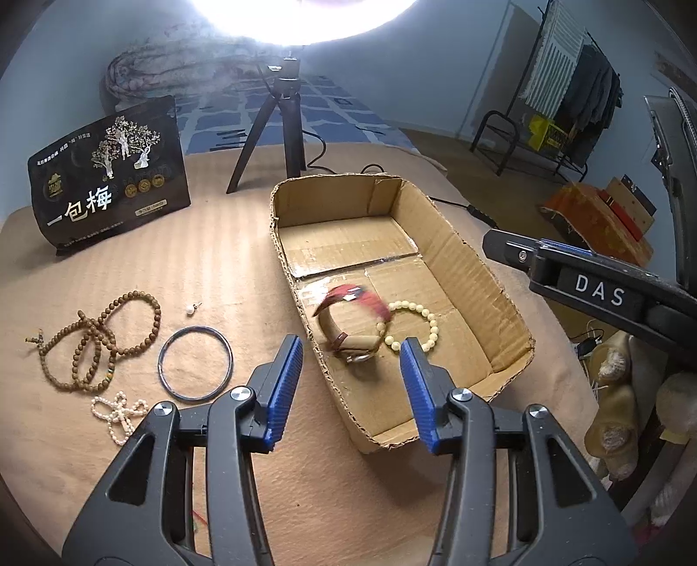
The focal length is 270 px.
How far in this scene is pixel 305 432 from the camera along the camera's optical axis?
0.588 feet

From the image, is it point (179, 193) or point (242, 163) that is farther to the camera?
point (242, 163)

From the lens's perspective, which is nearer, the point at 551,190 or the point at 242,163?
the point at 242,163

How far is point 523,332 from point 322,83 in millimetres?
1275

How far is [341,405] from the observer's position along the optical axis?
146 mm

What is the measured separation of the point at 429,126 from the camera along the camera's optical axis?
1723mm

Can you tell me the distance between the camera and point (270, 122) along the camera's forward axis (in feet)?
1.88

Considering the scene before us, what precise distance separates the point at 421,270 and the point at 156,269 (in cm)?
30.5

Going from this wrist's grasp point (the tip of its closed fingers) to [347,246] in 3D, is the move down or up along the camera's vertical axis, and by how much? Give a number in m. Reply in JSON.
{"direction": "up", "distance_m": 0.067}

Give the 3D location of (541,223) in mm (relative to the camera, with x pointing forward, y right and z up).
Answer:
(1239, 1110, 295)

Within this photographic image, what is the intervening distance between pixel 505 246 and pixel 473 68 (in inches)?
81.78

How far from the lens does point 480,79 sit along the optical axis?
143.5 cm

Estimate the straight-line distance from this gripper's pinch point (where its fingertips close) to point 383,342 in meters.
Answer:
0.11

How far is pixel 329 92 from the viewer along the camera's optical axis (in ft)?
2.91

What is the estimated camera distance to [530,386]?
0.23m

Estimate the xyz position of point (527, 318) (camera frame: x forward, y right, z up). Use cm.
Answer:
(30.0, 23.9, -5.9)

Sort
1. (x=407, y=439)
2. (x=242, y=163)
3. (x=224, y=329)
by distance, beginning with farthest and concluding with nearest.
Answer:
(x=242, y=163) > (x=224, y=329) > (x=407, y=439)

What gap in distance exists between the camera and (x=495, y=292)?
0.23m

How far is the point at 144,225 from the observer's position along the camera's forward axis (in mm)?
279

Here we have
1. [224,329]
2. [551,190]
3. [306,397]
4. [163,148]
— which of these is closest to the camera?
[306,397]

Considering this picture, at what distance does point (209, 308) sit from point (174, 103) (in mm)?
253

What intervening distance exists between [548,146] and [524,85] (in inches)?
22.69

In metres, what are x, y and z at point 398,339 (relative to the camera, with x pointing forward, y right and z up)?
(0.240, 0.045, -0.060)

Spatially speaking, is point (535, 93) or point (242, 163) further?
point (535, 93)

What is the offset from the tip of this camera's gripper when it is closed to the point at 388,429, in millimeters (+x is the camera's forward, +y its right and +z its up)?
(56, 32, -88)

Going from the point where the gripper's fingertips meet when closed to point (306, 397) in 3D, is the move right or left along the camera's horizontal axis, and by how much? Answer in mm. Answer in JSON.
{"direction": "left", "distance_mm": 34}

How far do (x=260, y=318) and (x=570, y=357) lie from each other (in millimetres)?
403
